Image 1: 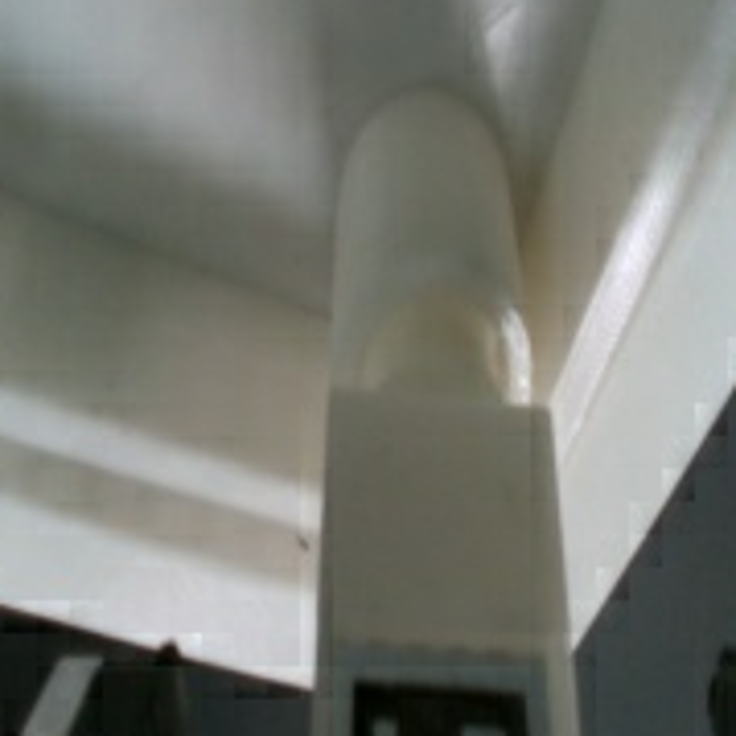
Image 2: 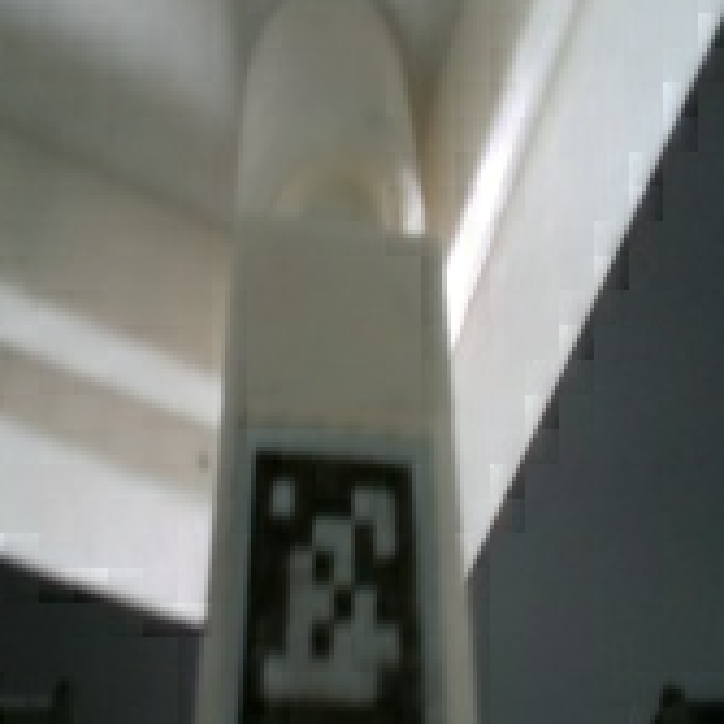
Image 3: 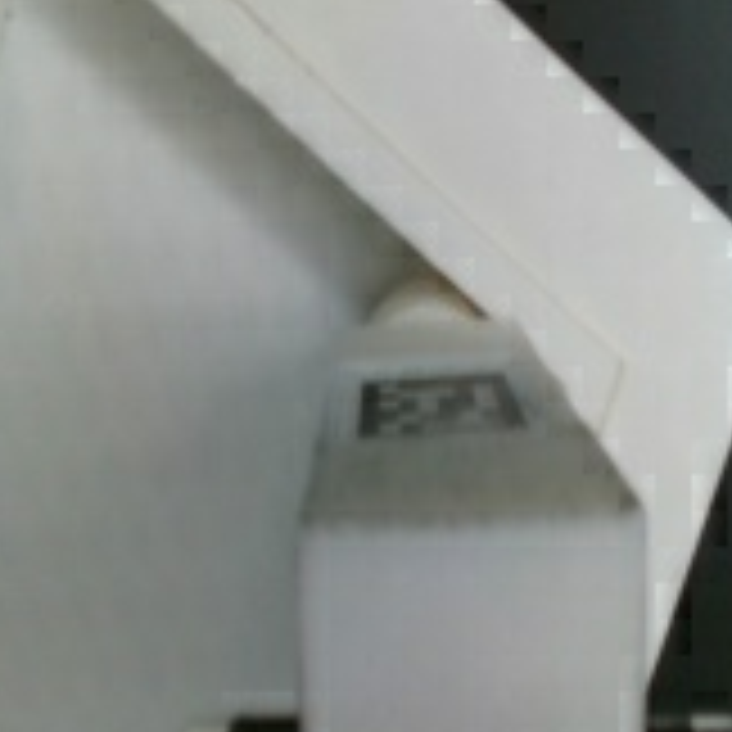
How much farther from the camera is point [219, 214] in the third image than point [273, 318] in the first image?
2.5 cm
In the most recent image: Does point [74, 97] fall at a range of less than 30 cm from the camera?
yes
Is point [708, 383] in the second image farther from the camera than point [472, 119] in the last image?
yes
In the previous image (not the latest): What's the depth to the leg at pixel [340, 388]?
8.9 cm
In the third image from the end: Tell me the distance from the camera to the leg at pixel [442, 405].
8.6 cm
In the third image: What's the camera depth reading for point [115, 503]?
16.0 cm
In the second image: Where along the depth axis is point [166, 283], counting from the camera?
12.8 cm
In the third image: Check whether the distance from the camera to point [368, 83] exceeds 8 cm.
yes
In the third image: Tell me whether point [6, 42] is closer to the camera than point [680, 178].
no
